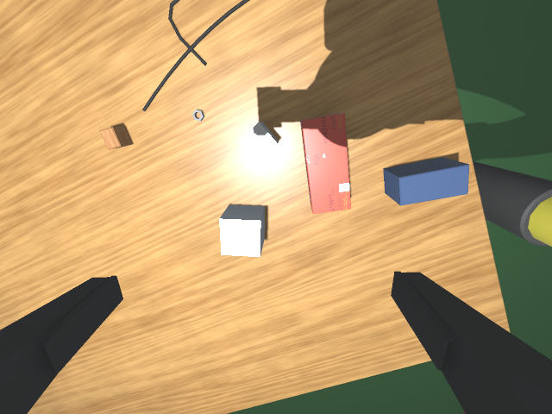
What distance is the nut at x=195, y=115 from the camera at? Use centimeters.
Looks like 33.2 centimeters.
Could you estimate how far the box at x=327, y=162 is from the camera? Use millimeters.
304 millimeters.
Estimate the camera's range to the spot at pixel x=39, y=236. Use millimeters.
Depth: 418 millimeters.
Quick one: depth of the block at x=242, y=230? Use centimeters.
The depth is 33.1 centimeters.
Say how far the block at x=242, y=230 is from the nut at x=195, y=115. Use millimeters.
I get 169 millimeters.
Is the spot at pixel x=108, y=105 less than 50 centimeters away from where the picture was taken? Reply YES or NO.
YES
